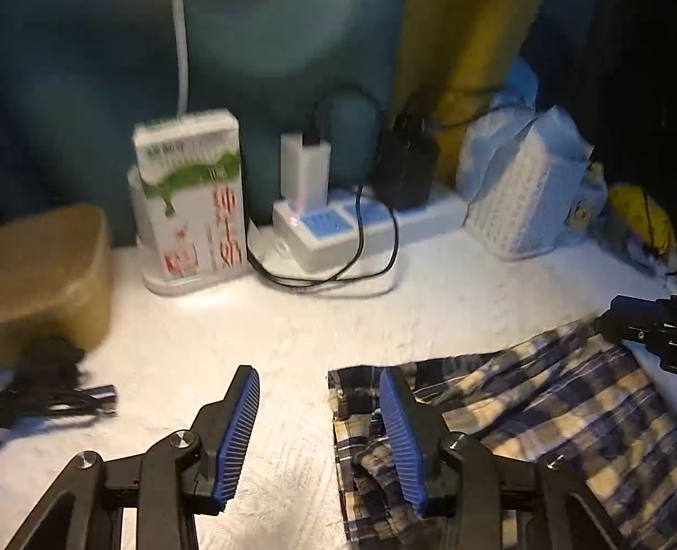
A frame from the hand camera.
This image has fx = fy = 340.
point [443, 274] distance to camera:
28.2 cm.
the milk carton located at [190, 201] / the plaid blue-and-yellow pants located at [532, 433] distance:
23.2 cm.
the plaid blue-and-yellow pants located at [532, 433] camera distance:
13.0 cm.
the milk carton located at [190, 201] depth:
19.5 cm.
